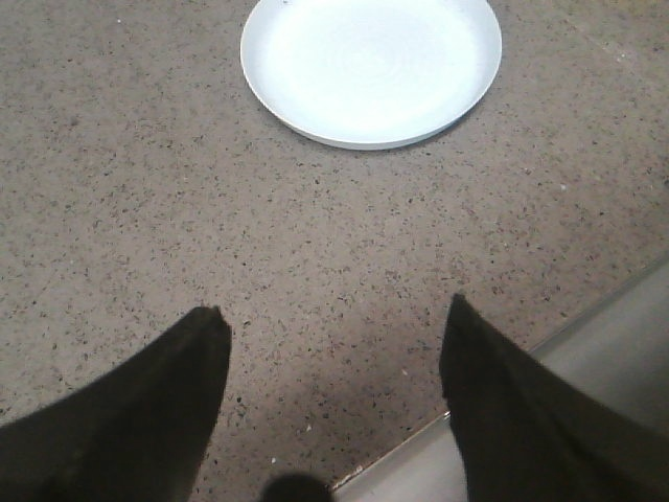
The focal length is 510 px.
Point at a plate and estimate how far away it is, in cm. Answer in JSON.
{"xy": [359, 73], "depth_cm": 37.0}
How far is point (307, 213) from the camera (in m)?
0.32
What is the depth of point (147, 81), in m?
0.38
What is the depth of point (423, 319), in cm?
28.8
